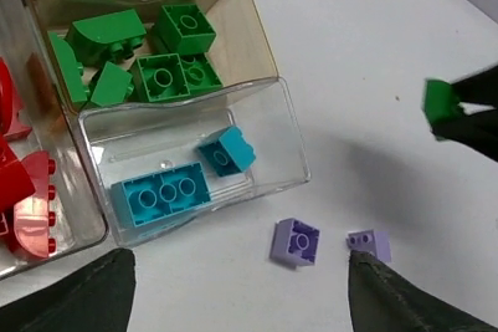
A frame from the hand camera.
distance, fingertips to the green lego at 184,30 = 25.5 cm
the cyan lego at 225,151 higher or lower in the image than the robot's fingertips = higher
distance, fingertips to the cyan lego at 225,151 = 22.5 cm
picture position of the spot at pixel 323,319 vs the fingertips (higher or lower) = lower
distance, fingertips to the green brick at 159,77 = 23.5 cm
